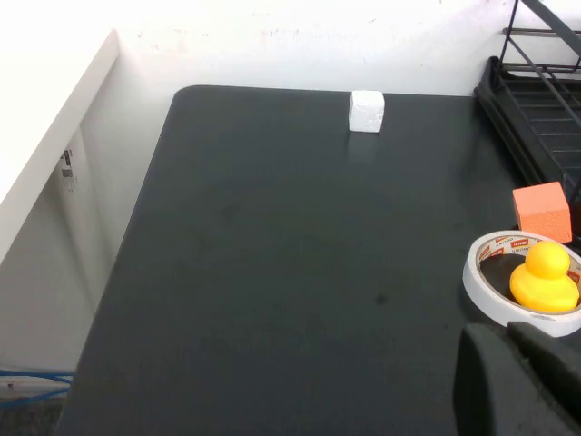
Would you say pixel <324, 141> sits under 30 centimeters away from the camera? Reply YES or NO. NO.
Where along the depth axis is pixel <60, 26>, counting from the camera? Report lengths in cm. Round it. 64 centimeters, roughly.
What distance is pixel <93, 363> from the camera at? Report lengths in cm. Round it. Somewhere near 34 centimeters.
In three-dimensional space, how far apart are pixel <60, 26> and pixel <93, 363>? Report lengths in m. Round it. Somewhere around 0.46 meters.
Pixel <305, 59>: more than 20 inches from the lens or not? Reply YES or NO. YES.
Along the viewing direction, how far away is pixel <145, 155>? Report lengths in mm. Somewhere near 744 millimeters.
